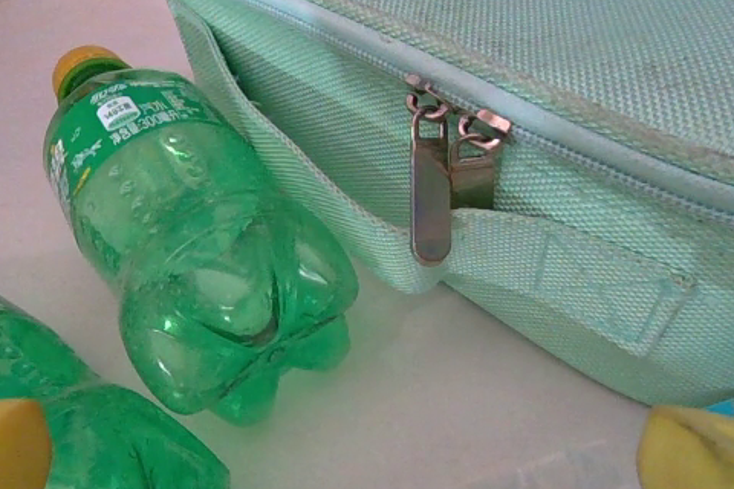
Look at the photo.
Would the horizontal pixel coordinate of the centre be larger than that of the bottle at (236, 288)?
Yes.

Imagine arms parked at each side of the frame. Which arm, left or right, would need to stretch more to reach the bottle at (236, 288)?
Right.

